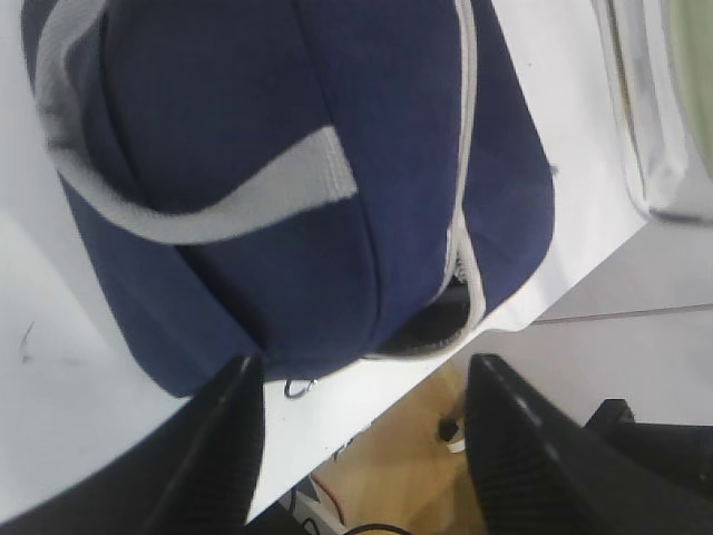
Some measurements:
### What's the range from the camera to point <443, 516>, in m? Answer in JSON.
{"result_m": 1.463}

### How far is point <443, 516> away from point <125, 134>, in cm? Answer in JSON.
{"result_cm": 149.4}

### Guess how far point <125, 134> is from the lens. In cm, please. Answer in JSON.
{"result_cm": 21.3}

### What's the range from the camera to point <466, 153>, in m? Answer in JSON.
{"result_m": 0.193}

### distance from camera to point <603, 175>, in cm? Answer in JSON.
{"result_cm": 71.1}

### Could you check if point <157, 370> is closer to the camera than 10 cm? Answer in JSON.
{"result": false}

